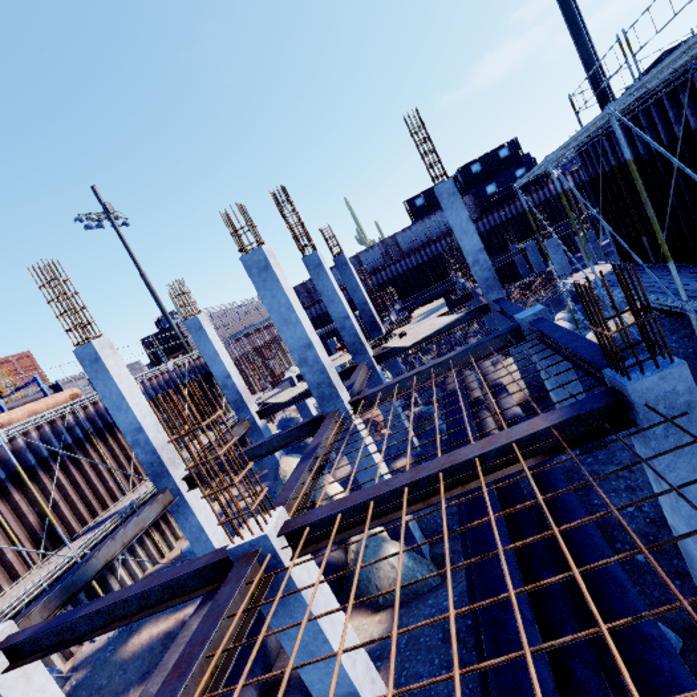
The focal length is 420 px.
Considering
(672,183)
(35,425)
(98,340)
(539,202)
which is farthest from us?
(539,202)

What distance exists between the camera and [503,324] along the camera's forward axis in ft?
45.5

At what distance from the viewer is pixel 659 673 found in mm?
4244

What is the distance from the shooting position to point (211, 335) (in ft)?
52.6

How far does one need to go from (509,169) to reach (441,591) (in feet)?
131

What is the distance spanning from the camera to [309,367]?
10.1m

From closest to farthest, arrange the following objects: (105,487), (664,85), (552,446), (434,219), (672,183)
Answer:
(552,446) < (664,85) < (672,183) < (105,487) < (434,219)

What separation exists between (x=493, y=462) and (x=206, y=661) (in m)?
3.50

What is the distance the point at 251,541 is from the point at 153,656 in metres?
8.90

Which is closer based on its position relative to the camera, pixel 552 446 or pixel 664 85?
pixel 552 446

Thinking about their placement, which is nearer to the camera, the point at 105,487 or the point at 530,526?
the point at 530,526

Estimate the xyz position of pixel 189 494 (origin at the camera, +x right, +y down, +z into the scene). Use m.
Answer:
(-4.14, 3.83, 11.58)

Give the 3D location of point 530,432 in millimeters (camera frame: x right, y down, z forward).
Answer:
(2037, 925, 4609)

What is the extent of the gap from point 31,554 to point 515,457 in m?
14.9

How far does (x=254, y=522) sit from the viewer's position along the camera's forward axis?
5.80 metres

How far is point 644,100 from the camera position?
8534 mm

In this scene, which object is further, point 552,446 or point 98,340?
point 98,340

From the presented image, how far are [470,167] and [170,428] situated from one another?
34921 millimetres

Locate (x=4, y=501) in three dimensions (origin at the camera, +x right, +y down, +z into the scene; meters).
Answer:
(-10.18, 4.53, 13.50)

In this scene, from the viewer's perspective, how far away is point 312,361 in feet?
32.9

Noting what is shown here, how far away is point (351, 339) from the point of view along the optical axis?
14906 mm

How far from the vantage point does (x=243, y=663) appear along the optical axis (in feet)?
23.8

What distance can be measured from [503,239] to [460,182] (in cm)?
985
